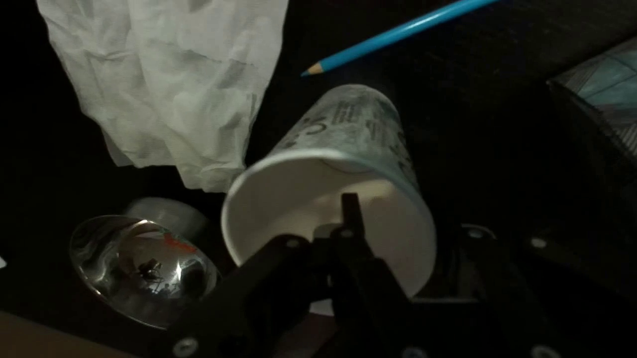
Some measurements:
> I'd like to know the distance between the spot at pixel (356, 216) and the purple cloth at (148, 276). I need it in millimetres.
I can't see the purple cloth here.
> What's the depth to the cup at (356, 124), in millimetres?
Estimated at 156 mm.
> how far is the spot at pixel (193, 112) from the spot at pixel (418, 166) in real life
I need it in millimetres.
Somewhere around 152 mm.
